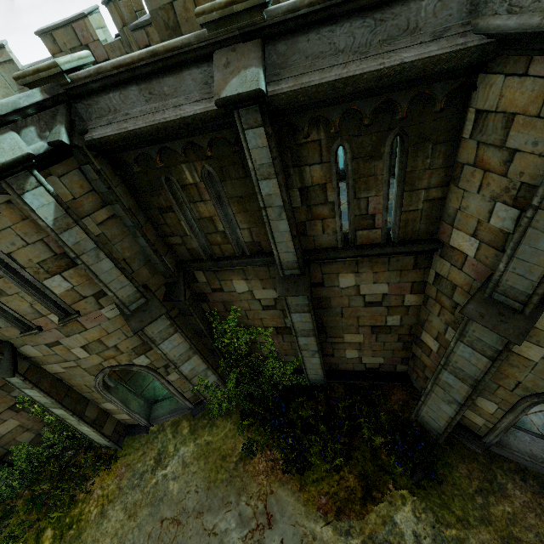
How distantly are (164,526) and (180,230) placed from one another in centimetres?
911

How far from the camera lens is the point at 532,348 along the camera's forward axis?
211 inches

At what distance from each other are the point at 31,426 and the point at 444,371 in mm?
14093

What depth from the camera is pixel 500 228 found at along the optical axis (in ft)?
15.3

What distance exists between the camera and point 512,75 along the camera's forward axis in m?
3.59

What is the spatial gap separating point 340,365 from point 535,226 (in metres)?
7.48

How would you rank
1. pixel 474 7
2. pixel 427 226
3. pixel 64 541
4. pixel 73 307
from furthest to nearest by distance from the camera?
pixel 64 541 > pixel 73 307 > pixel 427 226 > pixel 474 7

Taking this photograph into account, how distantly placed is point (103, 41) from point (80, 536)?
55.0 ft

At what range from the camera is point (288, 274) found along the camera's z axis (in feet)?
23.0

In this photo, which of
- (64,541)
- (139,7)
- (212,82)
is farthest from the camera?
(64,541)

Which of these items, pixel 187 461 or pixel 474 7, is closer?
pixel 474 7

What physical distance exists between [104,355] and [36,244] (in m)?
3.79

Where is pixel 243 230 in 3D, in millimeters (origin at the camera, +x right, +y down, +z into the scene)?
(-705, -1021, 6738)

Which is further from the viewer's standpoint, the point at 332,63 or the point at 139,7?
the point at 139,7

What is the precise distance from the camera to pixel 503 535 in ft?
22.6

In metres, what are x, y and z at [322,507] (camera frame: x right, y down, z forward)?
(1.46, 6.80, 7.87)

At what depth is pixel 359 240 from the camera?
6484 mm

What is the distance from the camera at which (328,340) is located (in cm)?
919

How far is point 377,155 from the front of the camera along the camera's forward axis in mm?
5008

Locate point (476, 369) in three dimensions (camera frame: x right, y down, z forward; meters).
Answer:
(4.48, 2.13, 5.96)

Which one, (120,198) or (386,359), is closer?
(120,198)

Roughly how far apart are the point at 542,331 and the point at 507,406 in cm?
281

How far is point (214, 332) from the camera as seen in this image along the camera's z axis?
955 centimetres
